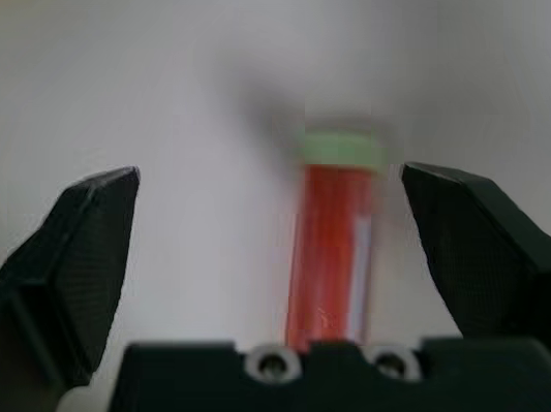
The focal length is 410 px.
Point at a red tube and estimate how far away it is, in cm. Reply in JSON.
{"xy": [330, 236], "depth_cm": 14.5}
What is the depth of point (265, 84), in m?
0.163
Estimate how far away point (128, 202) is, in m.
0.094
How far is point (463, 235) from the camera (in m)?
0.076
